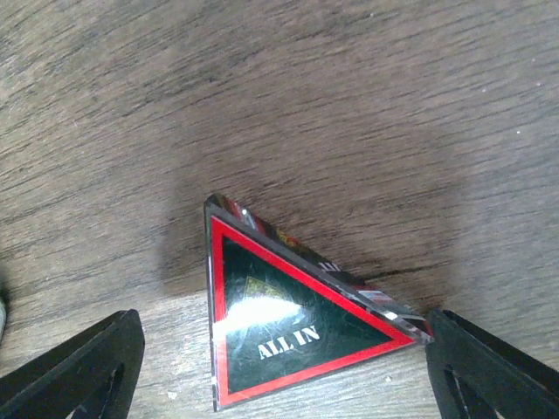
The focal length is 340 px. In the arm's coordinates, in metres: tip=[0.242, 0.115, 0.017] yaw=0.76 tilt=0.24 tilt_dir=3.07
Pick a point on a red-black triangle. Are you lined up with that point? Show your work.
Red-black triangle: at (284, 329)
Where the gripper would land: (283, 332)
Error right in the picture ≈ 0.001 m
Error up in the picture ≈ 0.003 m
Picture right, in the arm's axes = (cos(yaw), sin(yaw)) = (cos(0.76), sin(0.76)) = (0.725, 0.689)
Picture up, in the arm's axes = (-sin(yaw), cos(yaw)) = (-0.689, 0.725)
Move = error right · picture right + error up · picture up = 0.001 · (0.725, 0.689) + 0.003 · (-0.689, 0.725) = (-0.001, 0.003) m
Target = tip + move = (0.242, 0.115) + (-0.001, 0.003) = (0.241, 0.118) m
Distance to move = √((-0.001)² + 0.003²) = 0.003 m
Lined up (within 0.02 m)? 0.003 < 0.02, so yes
